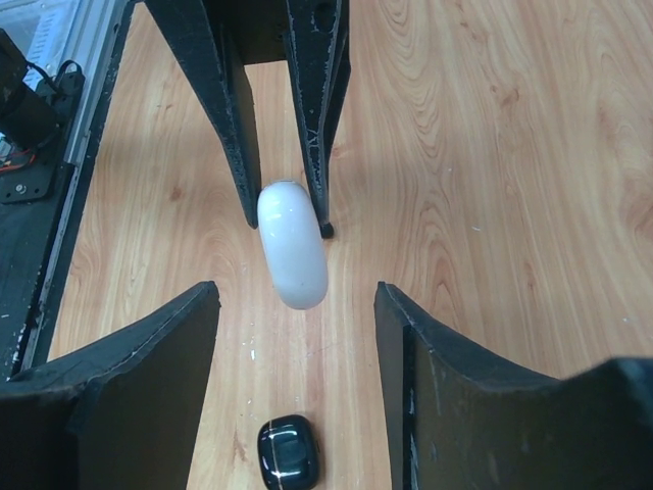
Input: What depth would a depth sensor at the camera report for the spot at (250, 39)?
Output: About 0.185 m.
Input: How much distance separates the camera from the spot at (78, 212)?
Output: About 0.484 m.
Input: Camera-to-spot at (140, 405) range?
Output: About 0.080 m.
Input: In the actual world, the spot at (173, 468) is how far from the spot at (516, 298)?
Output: About 0.312 m.
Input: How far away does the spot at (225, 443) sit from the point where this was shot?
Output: About 0.347 m.
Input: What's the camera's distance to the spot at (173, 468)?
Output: About 0.099 m.
